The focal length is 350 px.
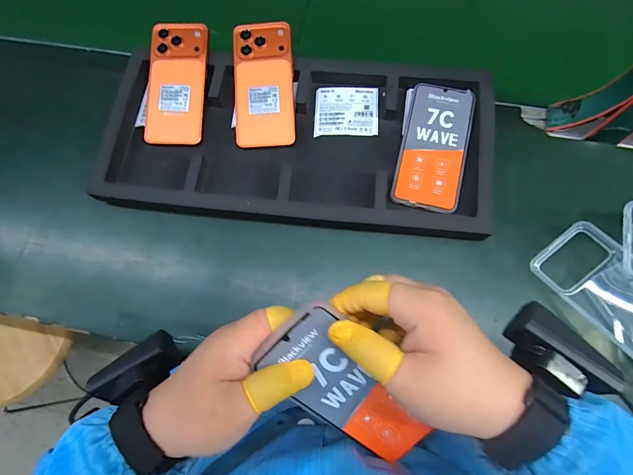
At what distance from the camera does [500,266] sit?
0.415m

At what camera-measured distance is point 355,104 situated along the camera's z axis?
46.6cm

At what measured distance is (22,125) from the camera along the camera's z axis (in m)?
0.615

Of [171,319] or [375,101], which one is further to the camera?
[375,101]

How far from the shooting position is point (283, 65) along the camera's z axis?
45.6 cm

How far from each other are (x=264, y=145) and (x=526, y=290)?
364 mm

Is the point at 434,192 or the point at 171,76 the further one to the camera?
the point at 171,76

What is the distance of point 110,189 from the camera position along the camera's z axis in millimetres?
428

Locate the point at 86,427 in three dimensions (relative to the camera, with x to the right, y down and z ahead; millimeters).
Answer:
(-169, 139, 256)

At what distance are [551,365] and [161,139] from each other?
18.58 inches

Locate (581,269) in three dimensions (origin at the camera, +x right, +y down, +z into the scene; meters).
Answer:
(0.302, 0.036, 0.399)

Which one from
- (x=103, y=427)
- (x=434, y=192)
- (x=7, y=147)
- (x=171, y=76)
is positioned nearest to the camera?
(x=103, y=427)

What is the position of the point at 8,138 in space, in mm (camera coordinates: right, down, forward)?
(-542, -174, 615)

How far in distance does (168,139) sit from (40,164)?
0.357m

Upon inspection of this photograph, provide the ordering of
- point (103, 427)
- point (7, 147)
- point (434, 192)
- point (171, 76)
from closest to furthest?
point (103, 427) < point (434, 192) < point (171, 76) < point (7, 147)

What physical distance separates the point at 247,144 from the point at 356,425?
0.344 meters

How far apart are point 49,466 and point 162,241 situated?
0.823 ft

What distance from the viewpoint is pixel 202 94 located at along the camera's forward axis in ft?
1.518

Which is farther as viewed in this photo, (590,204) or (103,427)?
(590,204)

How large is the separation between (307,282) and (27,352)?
0.650m

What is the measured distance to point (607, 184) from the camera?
43.0 cm

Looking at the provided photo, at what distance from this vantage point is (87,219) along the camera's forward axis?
1.443 feet

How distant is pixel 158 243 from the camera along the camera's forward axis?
438 millimetres
